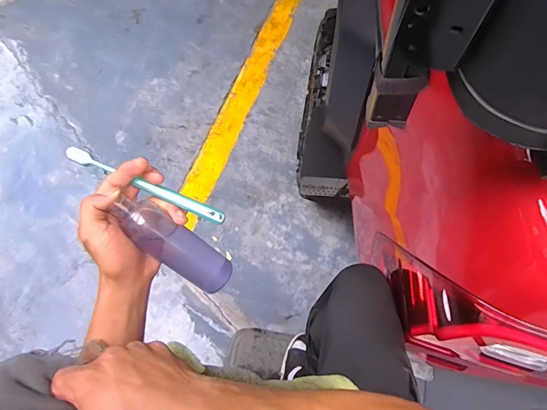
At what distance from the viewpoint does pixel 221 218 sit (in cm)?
40.2

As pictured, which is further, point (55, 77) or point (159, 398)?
point (55, 77)

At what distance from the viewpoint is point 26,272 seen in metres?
1.804

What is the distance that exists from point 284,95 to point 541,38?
2085 millimetres

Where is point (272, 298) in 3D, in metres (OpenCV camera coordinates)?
(-0.006, 0.440, 1.795)

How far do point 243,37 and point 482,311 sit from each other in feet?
7.743

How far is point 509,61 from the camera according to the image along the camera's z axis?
359mm

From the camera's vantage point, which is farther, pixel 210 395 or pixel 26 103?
pixel 26 103

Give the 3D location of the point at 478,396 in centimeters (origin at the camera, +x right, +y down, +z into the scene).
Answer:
(49.9, 46.8, 93.5)

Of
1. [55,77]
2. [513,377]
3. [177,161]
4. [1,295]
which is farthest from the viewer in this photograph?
[55,77]

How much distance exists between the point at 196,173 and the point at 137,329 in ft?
5.565

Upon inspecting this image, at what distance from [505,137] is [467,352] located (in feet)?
1.035

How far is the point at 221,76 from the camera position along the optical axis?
2379mm

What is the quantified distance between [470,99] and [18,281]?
202.8 cm

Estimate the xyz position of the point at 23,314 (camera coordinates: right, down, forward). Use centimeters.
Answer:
(-116.7, 50.9, 179.1)

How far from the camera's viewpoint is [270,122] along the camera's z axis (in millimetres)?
2260

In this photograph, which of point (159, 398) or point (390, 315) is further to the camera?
point (390, 315)

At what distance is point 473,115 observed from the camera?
421 millimetres

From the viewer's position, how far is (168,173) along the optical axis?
2.065 metres

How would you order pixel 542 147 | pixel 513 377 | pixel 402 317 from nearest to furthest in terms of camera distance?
pixel 542 147
pixel 402 317
pixel 513 377

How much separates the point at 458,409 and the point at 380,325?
1.567 feet

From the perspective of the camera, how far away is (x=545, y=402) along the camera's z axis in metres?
0.924

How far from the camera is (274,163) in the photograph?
207.3cm
